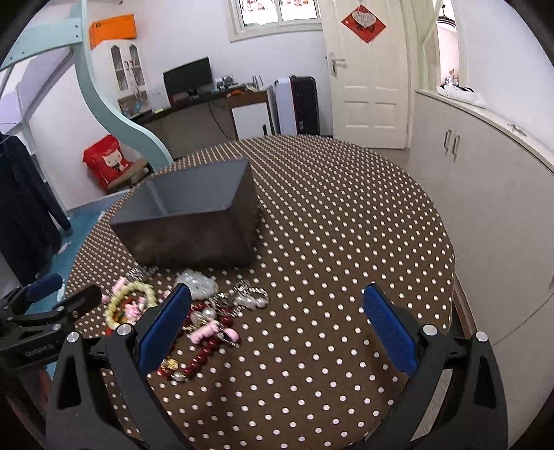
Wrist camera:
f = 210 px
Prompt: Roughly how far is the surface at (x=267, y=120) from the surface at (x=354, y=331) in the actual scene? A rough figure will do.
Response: About 159 centimeters apart.

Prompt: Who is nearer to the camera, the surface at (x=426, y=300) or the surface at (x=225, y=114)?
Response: Going with the surface at (x=426, y=300).

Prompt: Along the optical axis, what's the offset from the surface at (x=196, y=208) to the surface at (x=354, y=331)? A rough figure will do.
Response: Estimated -3 centimeters.

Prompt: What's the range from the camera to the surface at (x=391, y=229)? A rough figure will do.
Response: Roughly 21 centimeters from the viewpoint.

